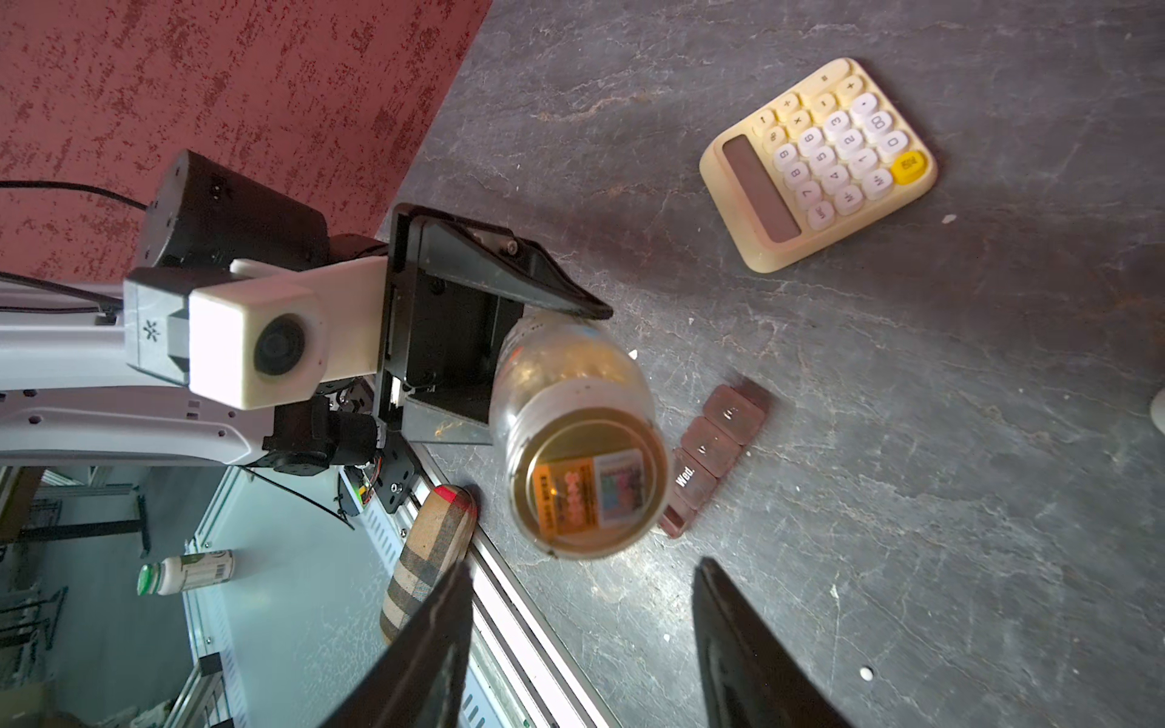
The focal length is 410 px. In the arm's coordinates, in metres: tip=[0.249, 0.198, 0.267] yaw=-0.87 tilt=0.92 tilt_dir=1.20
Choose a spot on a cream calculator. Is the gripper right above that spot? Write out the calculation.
Cream calculator: at (820, 164)
Spot straight below the gripper: (756, 521)
Error right in the picture: about 0.080 m
Error up in the picture: about 0.236 m
Picture right, in the arm's axes = (cos(yaw), sin(yaw)) = (cos(-0.87), sin(-0.87)) = (0.645, -0.764)
Picture up, in the arm's axes = (-sin(yaw), cos(yaw)) = (0.764, 0.645)
Move = error right * picture right + error up * picture up = 0.080 * (0.645, -0.764) + 0.236 * (0.764, 0.645) = (0.232, 0.091) m
New position = tip + move = (0.249, 0.198) + (0.232, 0.091) = (0.481, 0.289) m
Length of the move = sqrt(0.232^2 + 0.091^2) = 0.249 m
Lined up (within 0.02 m)? 0.249 >= 0.02, so no
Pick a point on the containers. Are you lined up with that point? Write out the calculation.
Containers: at (712, 454)
Spot straight below the gripper: (756, 521)
Error right in the picture: about -0.021 m
Error up in the picture: about 0.044 m
Picture right, in the arm's axes = (cos(yaw), sin(yaw)) = (cos(-0.87), sin(-0.87)) = (0.645, -0.764)
Picture up, in the arm's axes = (-sin(yaw), cos(yaw)) = (0.764, 0.645)
Move = error right * picture right + error up * picture up = -0.021 * (0.645, -0.764) + 0.044 * (0.764, 0.645) = (0.020, 0.044) m
New position = tip + move = (0.249, 0.198) + (0.020, 0.044) = (0.269, 0.242) m
Length of the move = sqrt(0.020^2 + 0.044^2) = 0.048 m
Lined up (within 0.02 m)? 0.048 >= 0.02, so no
